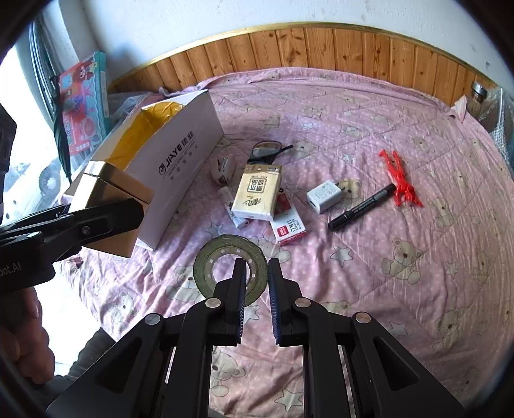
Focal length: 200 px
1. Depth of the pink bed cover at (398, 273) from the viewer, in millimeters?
About 189mm
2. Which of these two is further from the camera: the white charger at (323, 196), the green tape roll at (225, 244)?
The white charger
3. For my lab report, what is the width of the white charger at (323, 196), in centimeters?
About 3cm
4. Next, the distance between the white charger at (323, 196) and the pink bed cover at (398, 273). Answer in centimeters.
About 15cm
